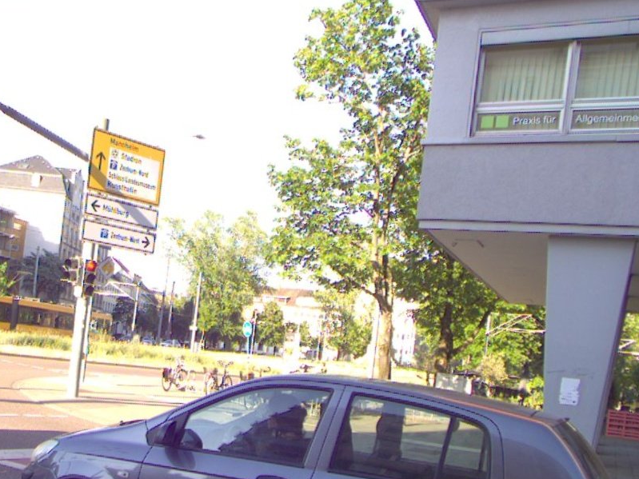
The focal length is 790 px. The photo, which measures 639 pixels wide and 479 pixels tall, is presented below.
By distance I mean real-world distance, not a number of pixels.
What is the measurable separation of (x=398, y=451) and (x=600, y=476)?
1386 millimetres

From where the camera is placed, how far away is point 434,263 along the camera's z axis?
3611 cm

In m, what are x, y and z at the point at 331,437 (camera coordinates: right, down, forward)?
(0.06, 1.04, 4.30)

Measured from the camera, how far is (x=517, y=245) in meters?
15.8

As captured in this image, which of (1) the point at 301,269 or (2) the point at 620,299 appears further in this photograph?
(1) the point at 301,269

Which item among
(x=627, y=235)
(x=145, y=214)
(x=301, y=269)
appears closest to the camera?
(x=627, y=235)

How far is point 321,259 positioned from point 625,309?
13.0 meters

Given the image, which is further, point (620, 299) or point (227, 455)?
point (620, 299)

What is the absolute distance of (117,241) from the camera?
17.9 metres

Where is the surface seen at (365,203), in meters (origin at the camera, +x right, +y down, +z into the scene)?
(1.45, -1.13, 28.10)

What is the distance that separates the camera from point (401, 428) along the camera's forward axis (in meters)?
5.24

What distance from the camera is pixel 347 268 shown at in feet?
88.0

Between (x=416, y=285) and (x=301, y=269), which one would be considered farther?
(x=416, y=285)

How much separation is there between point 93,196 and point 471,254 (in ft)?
26.9

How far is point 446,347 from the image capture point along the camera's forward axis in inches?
1455

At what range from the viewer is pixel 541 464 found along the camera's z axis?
4.04 metres

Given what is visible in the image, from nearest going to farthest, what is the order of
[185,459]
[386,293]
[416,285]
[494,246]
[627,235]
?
1. [185,459]
2. [627,235]
3. [494,246]
4. [386,293]
5. [416,285]

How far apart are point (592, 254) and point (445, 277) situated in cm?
2506

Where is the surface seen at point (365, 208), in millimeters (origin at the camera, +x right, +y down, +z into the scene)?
(1474, -992, 28652)

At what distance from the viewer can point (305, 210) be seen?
97.3 ft

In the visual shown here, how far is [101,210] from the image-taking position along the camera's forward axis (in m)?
17.5

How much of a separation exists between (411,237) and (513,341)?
143 feet

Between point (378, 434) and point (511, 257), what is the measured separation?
1263 cm
